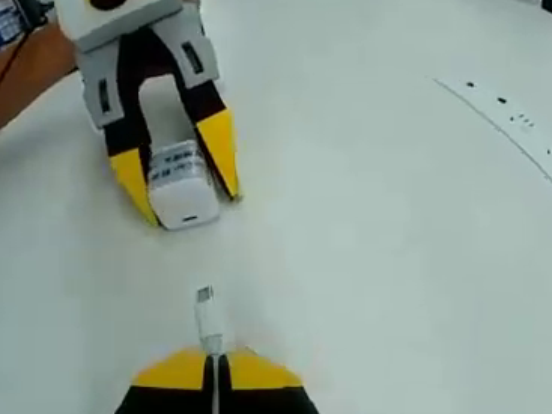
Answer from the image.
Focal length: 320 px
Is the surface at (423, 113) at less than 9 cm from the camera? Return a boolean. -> false
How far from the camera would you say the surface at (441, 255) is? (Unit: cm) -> 14.6 cm
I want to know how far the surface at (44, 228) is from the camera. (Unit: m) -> 0.203 m
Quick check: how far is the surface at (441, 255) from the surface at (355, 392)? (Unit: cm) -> 7.9 cm
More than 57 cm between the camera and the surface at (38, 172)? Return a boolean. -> false
